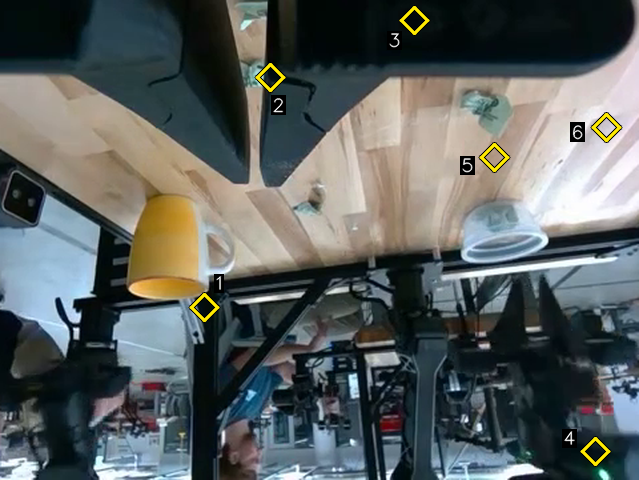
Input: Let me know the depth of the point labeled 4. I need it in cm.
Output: ~43 cm
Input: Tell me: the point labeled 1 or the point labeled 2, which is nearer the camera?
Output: The point labeled 2
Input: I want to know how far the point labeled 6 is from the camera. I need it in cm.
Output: ~44 cm
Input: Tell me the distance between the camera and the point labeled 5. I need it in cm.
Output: ~47 cm
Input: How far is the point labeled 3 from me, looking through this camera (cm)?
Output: ~4 cm
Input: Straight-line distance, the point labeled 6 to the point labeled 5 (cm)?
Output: ~10 cm
